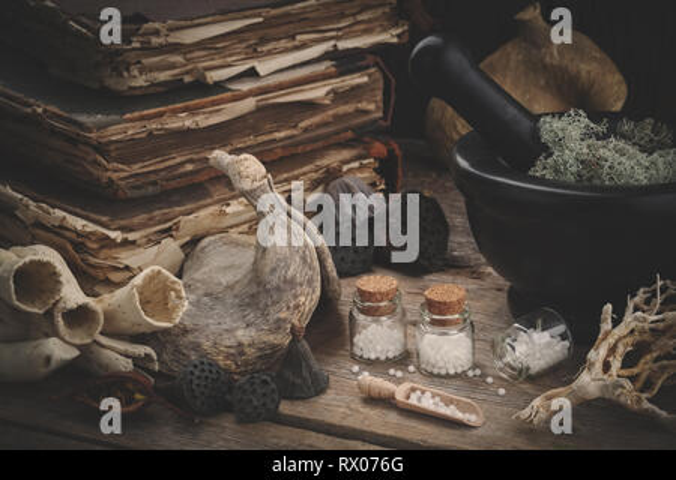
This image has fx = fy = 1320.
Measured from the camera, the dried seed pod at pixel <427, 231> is 819 mm away.
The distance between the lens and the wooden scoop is 682 mm.
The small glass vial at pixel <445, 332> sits 716 mm from the camera.
